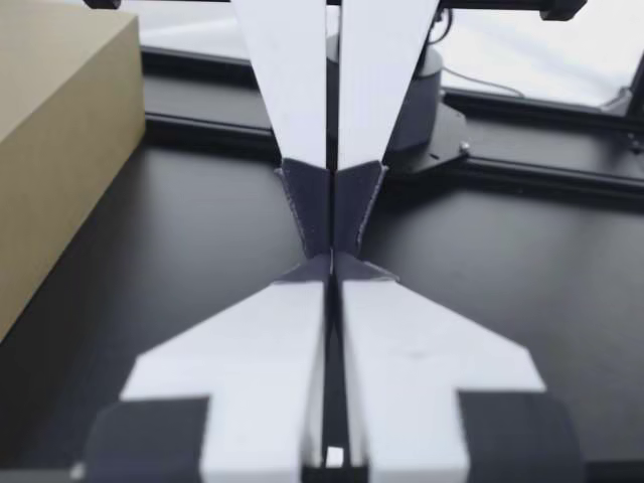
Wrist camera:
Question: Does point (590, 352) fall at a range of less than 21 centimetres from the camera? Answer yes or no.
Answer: no

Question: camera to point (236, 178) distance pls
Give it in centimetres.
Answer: 59.6 centimetres

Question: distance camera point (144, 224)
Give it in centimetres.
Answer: 52.6 centimetres

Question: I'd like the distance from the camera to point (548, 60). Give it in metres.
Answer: 0.868 metres

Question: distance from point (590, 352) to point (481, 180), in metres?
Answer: 0.228 metres

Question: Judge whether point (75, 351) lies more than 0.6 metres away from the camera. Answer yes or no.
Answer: no

